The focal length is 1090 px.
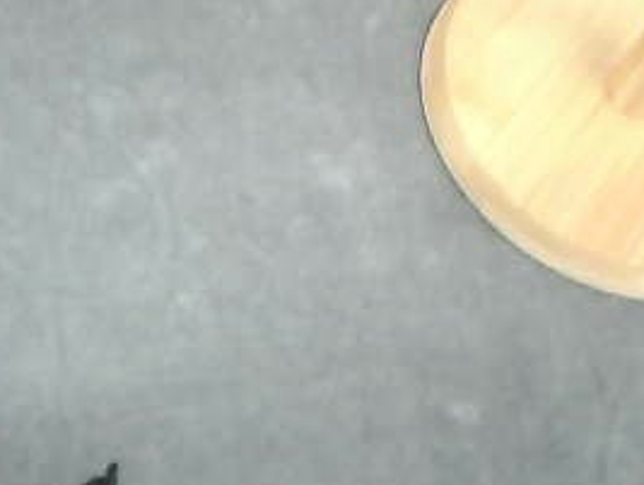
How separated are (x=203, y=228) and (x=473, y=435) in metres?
0.107

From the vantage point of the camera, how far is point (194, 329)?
0.333 m

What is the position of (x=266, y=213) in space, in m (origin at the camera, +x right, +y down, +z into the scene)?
(-0.018, -0.009, 0.358)

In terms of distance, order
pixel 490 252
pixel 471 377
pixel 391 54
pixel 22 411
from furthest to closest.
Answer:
pixel 391 54
pixel 490 252
pixel 471 377
pixel 22 411

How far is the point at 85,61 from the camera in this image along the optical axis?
372 millimetres

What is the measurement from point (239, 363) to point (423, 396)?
5.8 centimetres

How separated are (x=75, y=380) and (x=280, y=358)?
0.197 feet

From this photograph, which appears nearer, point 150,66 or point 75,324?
point 75,324

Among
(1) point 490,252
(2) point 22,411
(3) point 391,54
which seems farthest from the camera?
(3) point 391,54

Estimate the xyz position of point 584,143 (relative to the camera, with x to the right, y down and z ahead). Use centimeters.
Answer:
(9.3, -3.5, 38.3)

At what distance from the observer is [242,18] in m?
0.395

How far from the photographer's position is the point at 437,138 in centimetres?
38.3

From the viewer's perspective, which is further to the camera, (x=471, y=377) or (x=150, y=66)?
(x=150, y=66)

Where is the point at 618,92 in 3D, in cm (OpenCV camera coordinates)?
(10.7, -5.4, 39.2)

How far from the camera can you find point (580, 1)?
0.417m

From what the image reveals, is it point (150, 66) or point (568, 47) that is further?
point (568, 47)

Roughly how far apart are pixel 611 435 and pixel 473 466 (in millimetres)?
49

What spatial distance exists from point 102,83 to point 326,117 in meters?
0.076

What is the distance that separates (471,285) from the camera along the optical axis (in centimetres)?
36.1

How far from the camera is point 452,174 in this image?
37.8 cm

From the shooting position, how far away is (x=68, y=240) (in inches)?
13.33

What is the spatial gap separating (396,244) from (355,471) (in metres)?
0.079

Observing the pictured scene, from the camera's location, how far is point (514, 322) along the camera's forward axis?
1.172 feet
